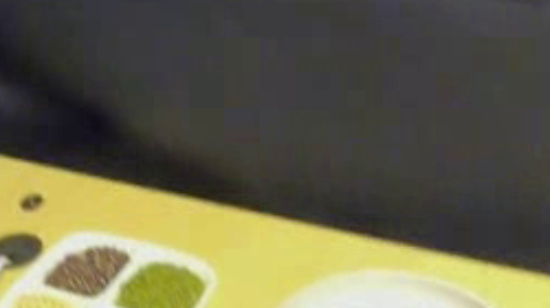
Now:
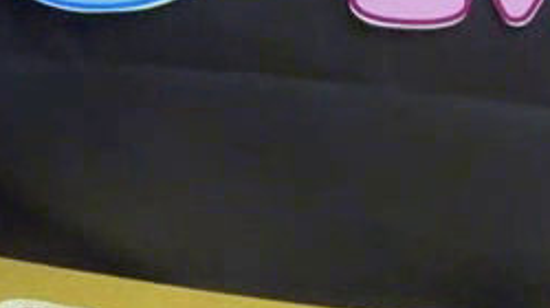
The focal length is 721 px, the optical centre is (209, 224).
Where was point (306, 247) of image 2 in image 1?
[433, 187]
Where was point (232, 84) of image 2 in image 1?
out of view
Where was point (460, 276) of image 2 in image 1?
out of view
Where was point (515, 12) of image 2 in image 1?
out of view
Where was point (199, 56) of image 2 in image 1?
out of view
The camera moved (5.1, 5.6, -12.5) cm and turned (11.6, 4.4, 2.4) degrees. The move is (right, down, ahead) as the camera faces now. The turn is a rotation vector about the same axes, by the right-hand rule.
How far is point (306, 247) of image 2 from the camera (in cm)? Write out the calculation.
Match in image 1: (433, 187)
Lens distortion: too large to triangulate
Depth by eye ≈ 77.4 cm
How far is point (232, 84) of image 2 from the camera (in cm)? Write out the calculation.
Match in image 1: out of view, so can't triangulate
Depth by eye ≈ 71.5 cm
